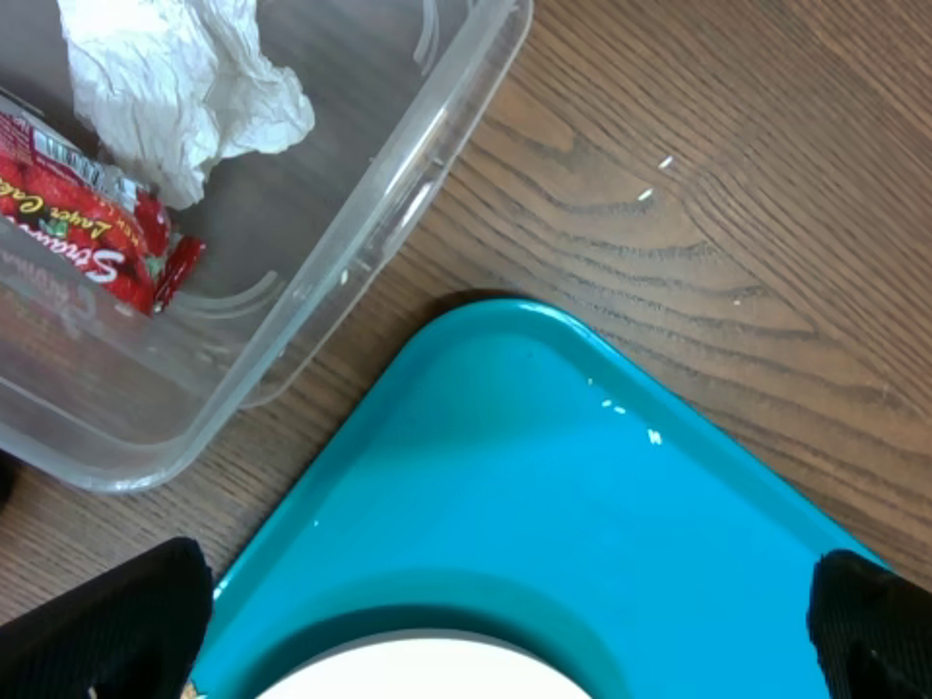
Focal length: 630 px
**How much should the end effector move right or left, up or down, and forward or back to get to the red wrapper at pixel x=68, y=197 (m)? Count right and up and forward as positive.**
[-0.135, 0.031, 0.121]

